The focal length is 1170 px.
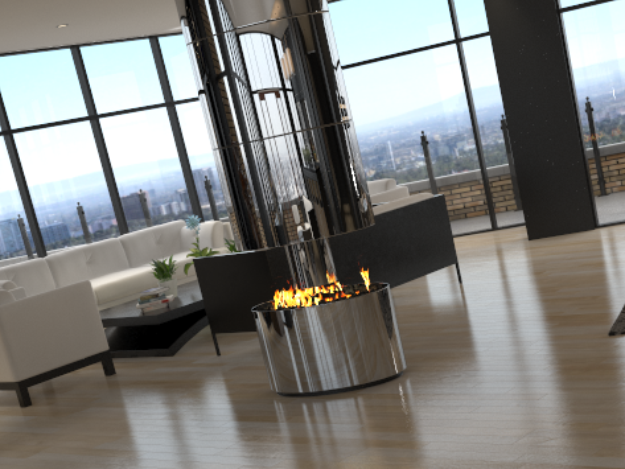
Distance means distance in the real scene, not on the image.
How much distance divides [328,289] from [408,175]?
6.42 metres

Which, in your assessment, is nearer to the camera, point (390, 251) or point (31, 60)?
point (390, 251)

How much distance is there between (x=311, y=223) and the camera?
21.5 ft

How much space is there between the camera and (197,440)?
20.8ft

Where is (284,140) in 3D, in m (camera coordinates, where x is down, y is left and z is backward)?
(-0.50, 0.15, -6.52)

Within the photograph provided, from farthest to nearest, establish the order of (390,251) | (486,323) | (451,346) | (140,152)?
(140,152) > (390,251) > (486,323) > (451,346)

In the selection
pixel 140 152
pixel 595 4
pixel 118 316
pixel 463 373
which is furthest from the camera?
pixel 140 152

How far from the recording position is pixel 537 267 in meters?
9.55

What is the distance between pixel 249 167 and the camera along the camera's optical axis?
21.8 ft

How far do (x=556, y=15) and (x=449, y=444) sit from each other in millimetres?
6586

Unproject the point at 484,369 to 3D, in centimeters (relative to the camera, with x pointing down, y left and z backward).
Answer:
(75, -96, -645)

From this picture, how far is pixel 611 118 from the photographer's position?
10.9 m

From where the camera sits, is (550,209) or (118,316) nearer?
(118,316)

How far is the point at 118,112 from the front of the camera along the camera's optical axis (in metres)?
12.3

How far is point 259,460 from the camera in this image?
565 centimetres

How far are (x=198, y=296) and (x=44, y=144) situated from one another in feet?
9.54

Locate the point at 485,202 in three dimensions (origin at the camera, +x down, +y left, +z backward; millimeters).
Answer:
(-346, -1882, -12716)

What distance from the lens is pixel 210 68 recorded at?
21.8ft

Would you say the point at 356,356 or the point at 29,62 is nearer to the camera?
the point at 356,356

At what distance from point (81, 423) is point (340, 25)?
6759 mm

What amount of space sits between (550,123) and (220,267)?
158 inches

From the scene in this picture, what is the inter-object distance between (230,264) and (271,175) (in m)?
2.00

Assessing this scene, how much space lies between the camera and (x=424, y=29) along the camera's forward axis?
12.7 metres
